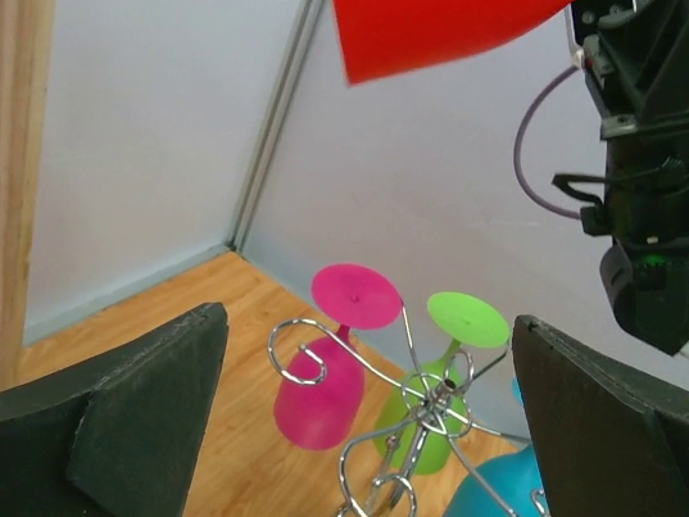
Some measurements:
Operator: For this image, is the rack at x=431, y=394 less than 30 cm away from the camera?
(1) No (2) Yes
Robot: 1
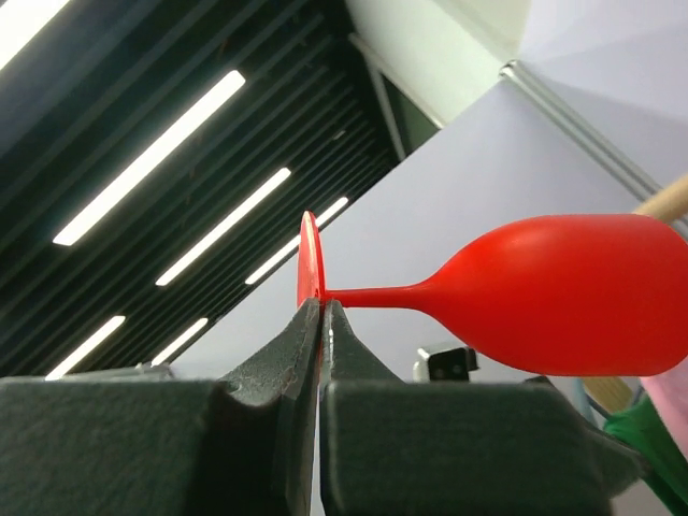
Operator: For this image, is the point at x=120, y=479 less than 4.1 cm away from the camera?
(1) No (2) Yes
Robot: 2
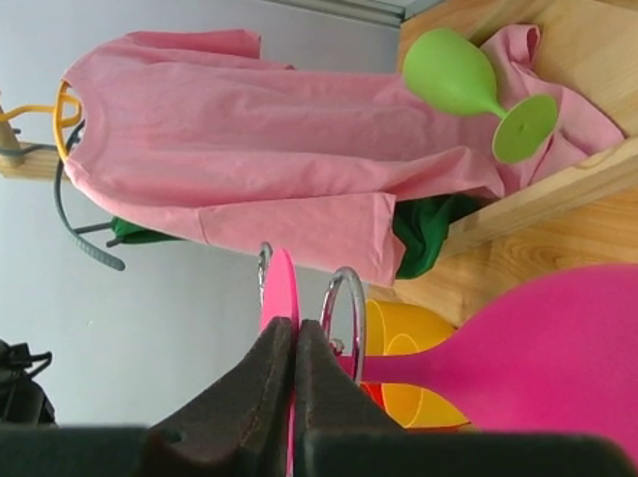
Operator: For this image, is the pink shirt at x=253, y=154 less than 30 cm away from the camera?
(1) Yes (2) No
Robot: 2
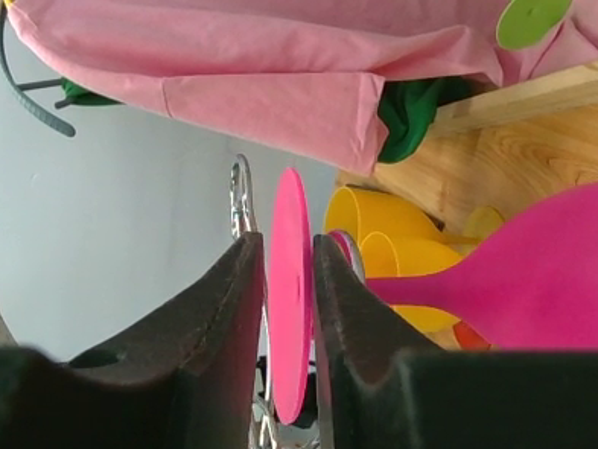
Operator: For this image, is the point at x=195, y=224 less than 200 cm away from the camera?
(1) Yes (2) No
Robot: 1
